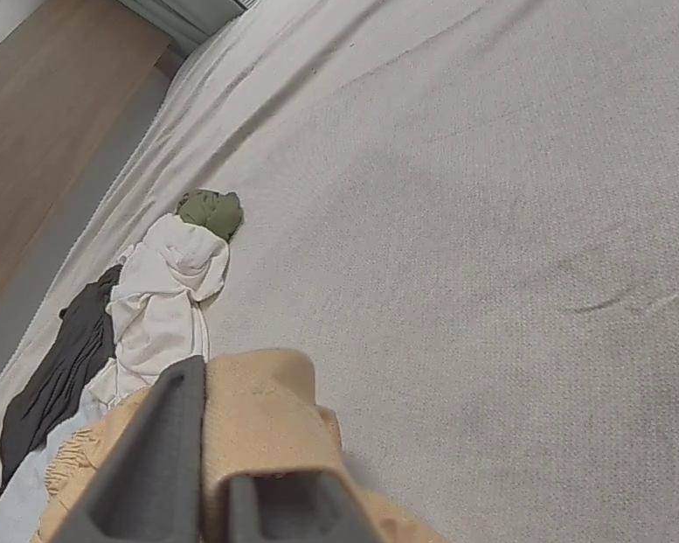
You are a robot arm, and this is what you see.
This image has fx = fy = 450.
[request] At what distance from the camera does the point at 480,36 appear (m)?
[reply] 0.379
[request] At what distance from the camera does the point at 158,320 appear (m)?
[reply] 0.445
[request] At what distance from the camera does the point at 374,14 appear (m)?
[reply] 0.540
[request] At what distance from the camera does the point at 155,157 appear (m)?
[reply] 0.917
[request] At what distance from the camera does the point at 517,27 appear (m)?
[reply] 0.349
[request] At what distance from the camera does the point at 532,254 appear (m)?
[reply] 0.266
